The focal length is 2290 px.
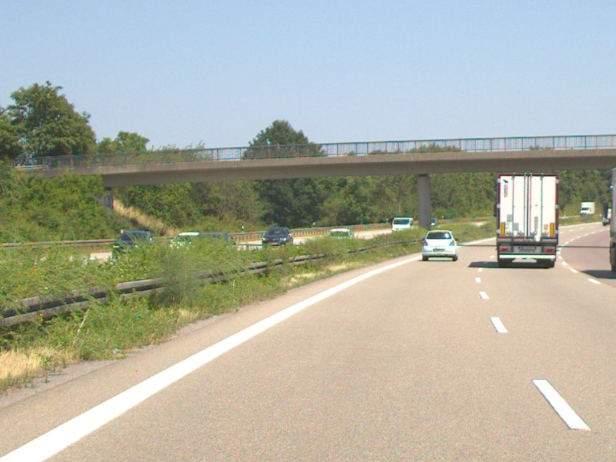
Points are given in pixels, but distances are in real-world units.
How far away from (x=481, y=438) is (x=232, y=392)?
17.6ft

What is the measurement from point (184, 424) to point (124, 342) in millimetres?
11157

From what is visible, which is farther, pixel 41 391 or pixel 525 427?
pixel 41 391

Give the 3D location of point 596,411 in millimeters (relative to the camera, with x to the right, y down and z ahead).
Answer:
(2564, 1594, 20259)

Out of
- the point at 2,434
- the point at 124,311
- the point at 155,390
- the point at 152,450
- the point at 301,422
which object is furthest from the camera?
the point at 124,311

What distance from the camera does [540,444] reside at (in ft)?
55.4

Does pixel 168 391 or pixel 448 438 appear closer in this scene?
pixel 448 438

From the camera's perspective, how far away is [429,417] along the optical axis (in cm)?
1921

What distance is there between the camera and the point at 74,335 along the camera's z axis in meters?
27.5

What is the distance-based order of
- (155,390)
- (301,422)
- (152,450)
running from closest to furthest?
(152,450), (301,422), (155,390)

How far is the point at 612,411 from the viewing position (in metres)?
20.1

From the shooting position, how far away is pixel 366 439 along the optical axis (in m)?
17.2

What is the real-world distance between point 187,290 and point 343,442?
25.1 m

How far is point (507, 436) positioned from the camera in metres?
17.5

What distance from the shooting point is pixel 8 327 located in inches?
1059

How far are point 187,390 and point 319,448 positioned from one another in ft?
19.9

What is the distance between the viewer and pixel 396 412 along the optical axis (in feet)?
64.3

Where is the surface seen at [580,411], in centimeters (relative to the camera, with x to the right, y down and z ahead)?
(239, 158, 2005)

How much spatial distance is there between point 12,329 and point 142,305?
25.9 ft

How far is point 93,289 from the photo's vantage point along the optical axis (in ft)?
104

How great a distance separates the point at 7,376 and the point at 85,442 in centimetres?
543

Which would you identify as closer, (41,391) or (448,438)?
(448,438)

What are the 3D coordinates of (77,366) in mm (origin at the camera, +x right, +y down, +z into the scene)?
(-2614, 1530, 26084)
